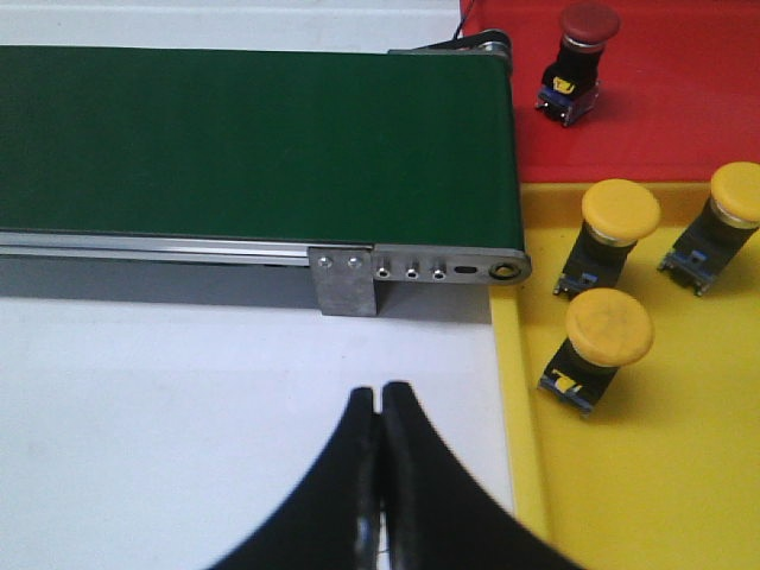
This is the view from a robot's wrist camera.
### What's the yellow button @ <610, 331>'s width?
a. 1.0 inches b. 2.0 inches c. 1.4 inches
c

